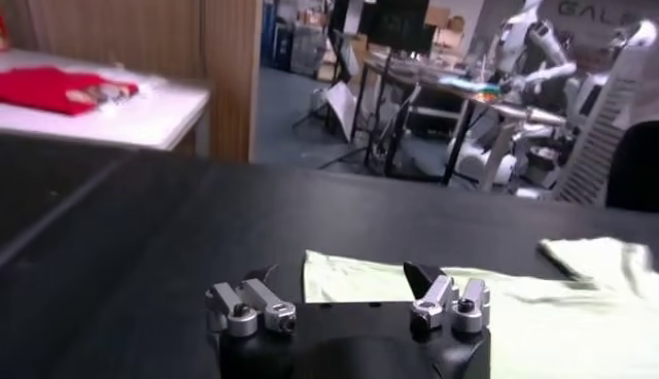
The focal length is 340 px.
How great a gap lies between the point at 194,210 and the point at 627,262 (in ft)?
1.955

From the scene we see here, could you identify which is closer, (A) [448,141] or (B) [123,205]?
(B) [123,205]

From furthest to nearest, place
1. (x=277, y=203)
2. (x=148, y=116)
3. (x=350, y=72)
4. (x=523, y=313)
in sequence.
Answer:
(x=350, y=72) > (x=148, y=116) > (x=277, y=203) > (x=523, y=313)

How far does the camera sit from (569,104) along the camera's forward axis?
1962 mm

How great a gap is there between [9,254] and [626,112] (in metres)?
1.472

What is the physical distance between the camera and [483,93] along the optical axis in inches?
70.03

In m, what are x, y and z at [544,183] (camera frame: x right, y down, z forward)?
(1.884, -0.059, 2.958)

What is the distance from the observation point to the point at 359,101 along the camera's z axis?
321.2 cm

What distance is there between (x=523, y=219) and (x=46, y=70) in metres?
1.017

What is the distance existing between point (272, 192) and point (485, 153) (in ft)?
8.705

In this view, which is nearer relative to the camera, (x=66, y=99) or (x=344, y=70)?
(x=66, y=99)

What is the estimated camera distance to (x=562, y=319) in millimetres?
354

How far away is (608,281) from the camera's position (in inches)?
16.81

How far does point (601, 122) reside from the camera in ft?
4.396

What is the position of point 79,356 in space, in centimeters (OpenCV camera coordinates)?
(-17.8, 11.8, 23.8)

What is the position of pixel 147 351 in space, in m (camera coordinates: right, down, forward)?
(-0.136, 0.120, 0.250)

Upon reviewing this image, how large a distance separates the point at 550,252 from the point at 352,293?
0.316m

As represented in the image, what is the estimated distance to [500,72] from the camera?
2.644 meters

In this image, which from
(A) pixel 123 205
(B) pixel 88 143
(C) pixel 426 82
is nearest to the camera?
(A) pixel 123 205

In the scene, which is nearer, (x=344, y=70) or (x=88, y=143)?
(x=88, y=143)

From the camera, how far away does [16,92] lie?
0.622 meters

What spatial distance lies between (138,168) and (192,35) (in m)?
0.938

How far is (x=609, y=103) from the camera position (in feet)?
4.308
